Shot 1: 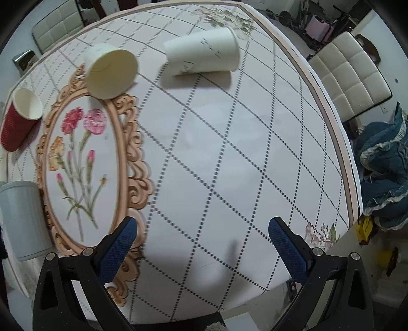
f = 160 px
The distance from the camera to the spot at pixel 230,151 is 18.2 centimetres.
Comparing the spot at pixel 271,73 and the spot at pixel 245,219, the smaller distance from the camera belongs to the spot at pixel 245,219.
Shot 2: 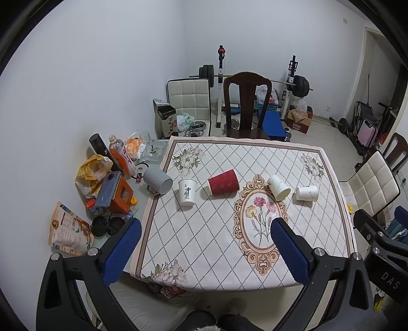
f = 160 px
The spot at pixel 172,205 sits 58.9 centimetres from the camera.
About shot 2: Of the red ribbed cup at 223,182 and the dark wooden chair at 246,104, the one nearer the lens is the red ribbed cup.
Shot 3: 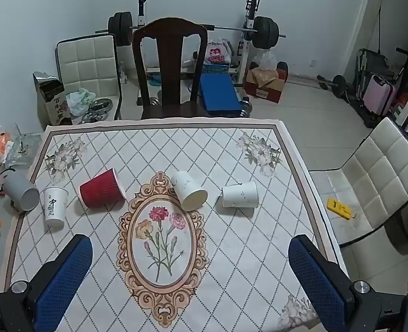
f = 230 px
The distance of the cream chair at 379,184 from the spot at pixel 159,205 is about 100.8 centimetres.
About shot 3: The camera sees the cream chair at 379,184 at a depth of 89.9 centimetres.
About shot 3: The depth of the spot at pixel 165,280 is 47.2 centimetres.
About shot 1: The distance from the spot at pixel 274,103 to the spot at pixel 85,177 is 28.0 centimetres.
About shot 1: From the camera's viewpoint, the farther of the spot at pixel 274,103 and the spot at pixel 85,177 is the spot at pixel 274,103.
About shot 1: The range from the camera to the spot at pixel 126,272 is 14.9 centimetres.
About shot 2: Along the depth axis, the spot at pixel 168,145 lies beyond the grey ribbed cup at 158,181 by 23.5 centimetres.
